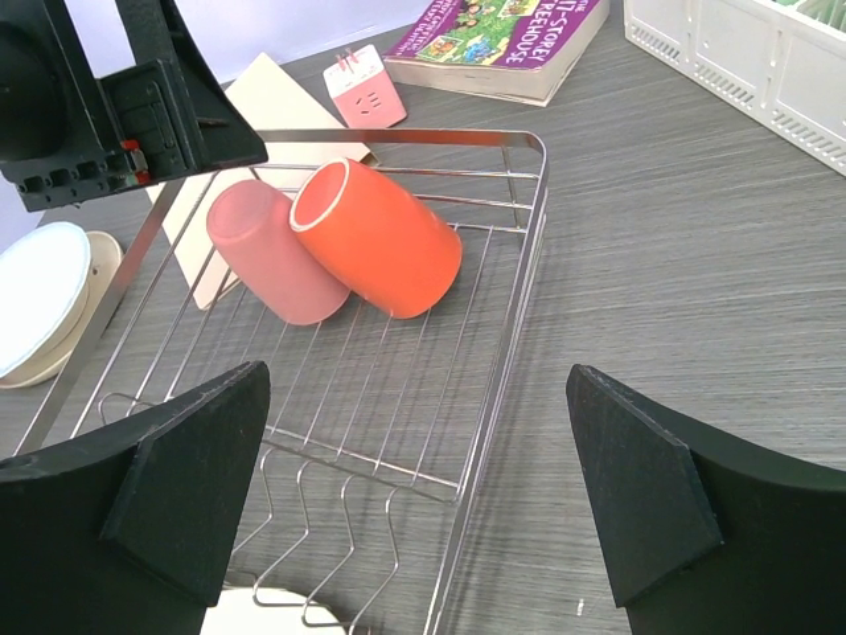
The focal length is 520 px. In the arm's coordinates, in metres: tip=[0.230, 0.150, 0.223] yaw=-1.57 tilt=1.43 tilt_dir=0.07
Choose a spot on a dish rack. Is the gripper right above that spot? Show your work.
Dish rack: at (386, 404)
Going straight down, the gripper lands at: (554, 510)
Gap right in the picture ≈ -0.116 m
Gap up in the picture ≈ 0.084 m
Picture right, in the arm's axes = (cos(yaw), sin(yaw)) = (cos(-1.57), sin(-1.57)) = (0.001, -1.000)
Picture up, in the arm's axes = (-sin(yaw), cos(yaw)) = (1.000, 0.001)
Move = gap right · picture right + gap up · picture up = -0.116 · (0.001, -1.000) + 0.084 · (1.000, 0.001) = (0.084, 0.116) m
Goal = tip + move = (0.230, 0.150) + (0.084, 0.116) = (0.314, 0.266) m
Distance to move = √(0.084² + 0.116²) = 0.143 m
Lined up (within 0.02 m)? 0.143 ≥ 0.02, so no
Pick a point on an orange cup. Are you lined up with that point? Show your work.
Orange cup: at (384, 244)
Going straight down, the gripper lands at: (554, 510)
Gap right in the picture ≈ -0.071 m
Gap up in the picture ≈ 0.149 m
Picture right, in the arm's axes = (cos(yaw), sin(yaw)) = (cos(-1.57), sin(-1.57)) = (0.001, -1.000)
Picture up, in the arm's axes = (-sin(yaw), cos(yaw)) = (1.000, 0.001)
Move = gap right · picture right + gap up · picture up = -0.071 · (0.001, -1.000) + 0.149 · (1.000, 0.001) = (0.149, 0.071) m
Goal = tip + move = (0.230, 0.150) + (0.149, 0.071) = (0.379, 0.221) m
Distance to move = √(0.149² + 0.071²) = 0.165 m
Lined up (within 0.02 m)? 0.165 ≥ 0.02, so no
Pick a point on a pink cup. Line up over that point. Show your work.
Pink cup: at (251, 232)
Going straight down, the gripper lands at: (554, 510)
Gap right in the picture ≈ -0.153 m
Gap up in the picture ≈ 0.160 m
Picture right, in the arm's axes = (cos(yaw), sin(yaw)) = (cos(-1.57), sin(-1.57)) = (0.001, -1.000)
Picture up, in the arm's axes = (-sin(yaw), cos(yaw)) = (1.000, 0.001)
Move = gap right · picture right + gap up · picture up = -0.153 · (0.001, -1.000) + 0.160 · (1.000, 0.001) = (0.160, 0.153) m
Goal = tip + move = (0.230, 0.150) + (0.160, 0.153) = (0.390, 0.303) m
Distance to move = √(0.160² + 0.153²) = 0.221 m
Lined up before moving (within 0.02 m)? 0.221 ≥ 0.02, so no
